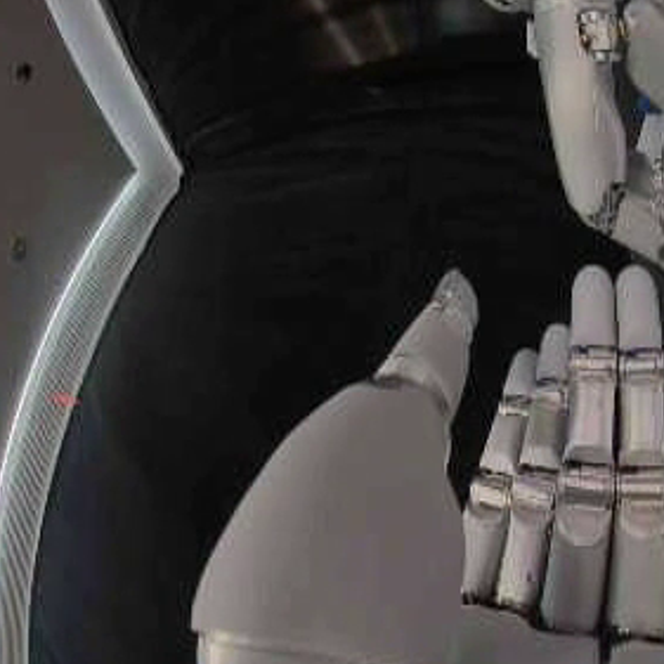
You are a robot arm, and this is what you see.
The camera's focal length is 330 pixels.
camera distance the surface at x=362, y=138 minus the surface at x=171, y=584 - 626 millimetres
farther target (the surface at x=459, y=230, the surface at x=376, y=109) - the surface at x=376, y=109
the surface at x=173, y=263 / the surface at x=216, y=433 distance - 722 millimetres
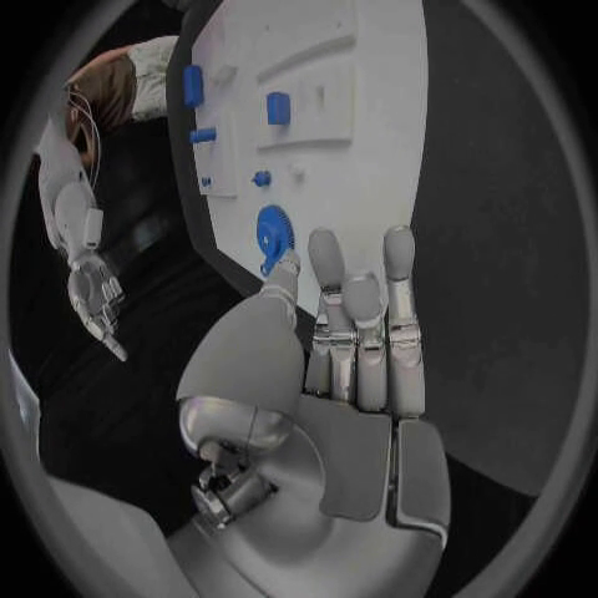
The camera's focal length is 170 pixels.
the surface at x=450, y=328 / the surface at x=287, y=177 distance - 201 millimetres
